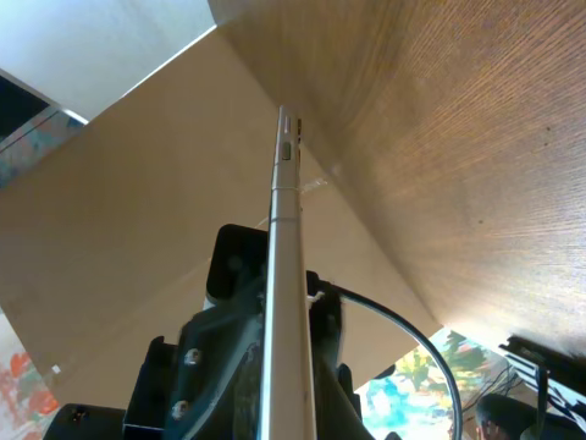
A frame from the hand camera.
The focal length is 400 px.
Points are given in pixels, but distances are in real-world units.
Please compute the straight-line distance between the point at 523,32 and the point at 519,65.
19 millimeters.
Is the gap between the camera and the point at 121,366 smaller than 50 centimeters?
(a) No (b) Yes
a
